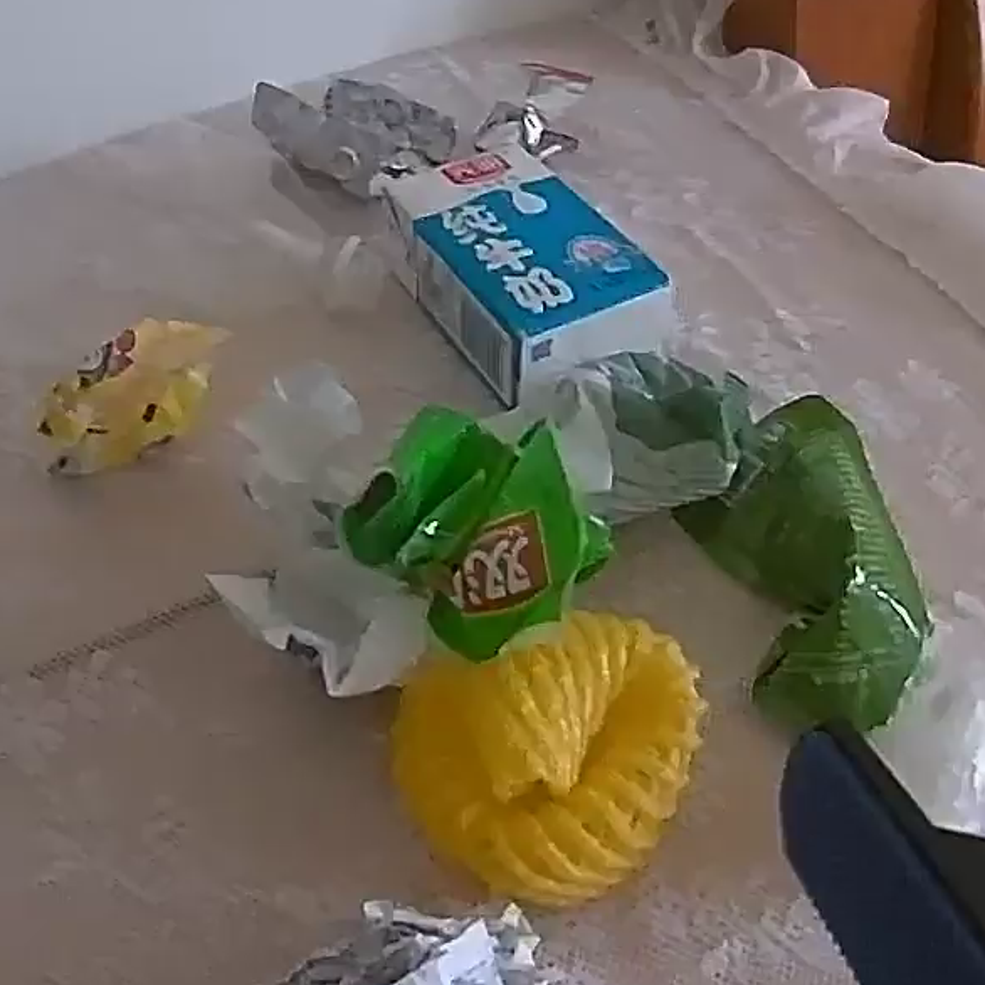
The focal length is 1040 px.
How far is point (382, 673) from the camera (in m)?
0.26
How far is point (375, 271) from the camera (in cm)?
42.1
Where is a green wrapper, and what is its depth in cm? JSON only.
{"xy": [471, 516], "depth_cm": 25.6}
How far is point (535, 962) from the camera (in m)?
0.24
